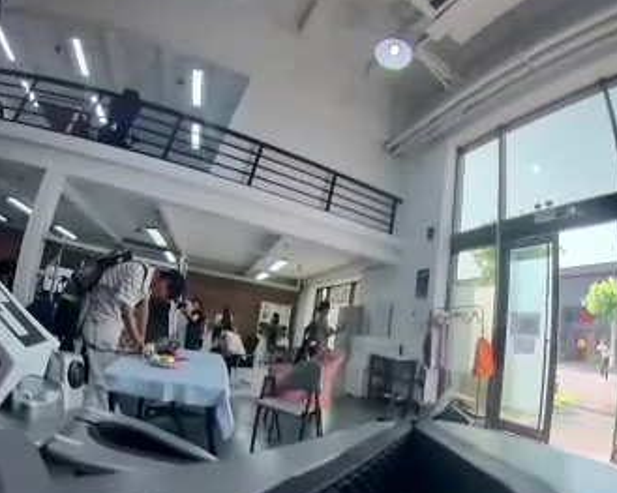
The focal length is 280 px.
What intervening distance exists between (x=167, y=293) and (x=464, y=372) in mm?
3387

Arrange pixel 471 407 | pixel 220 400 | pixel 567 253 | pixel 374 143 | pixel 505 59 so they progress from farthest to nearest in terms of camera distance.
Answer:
1. pixel 374 143
2. pixel 505 59
3. pixel 471 407
4. pixel 567 253
5. pixel 220 400

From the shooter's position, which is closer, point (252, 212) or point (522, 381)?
point (522, 381)

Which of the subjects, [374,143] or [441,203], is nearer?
[441,203]

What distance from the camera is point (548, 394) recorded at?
1950 mm

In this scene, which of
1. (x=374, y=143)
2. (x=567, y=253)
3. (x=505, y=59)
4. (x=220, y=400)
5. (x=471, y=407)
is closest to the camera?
(x=220, y=400)

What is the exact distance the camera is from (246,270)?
665.6 cm

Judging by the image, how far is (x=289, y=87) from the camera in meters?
4.936

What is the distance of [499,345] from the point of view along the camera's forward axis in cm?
268.6

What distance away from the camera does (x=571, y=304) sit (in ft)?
6.652

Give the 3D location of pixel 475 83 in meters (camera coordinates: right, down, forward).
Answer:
(2.233, -2.536, 3.426)

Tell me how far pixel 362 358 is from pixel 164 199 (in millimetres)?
3733

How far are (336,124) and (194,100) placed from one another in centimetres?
338.8

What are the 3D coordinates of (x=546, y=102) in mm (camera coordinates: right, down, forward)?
(3082, -2217, 2824)

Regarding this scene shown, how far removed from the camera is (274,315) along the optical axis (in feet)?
20.692

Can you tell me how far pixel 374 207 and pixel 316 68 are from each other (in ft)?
9.408

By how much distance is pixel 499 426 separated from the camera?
237.8cm

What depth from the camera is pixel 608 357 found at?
1.494 meters

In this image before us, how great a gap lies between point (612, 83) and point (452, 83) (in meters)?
2.535

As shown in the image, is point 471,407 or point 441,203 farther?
point 441,203

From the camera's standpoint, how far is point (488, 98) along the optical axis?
3.481m

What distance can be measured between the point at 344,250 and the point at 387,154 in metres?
2.259

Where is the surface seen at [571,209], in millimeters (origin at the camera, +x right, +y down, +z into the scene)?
(2833, -534, 2235)
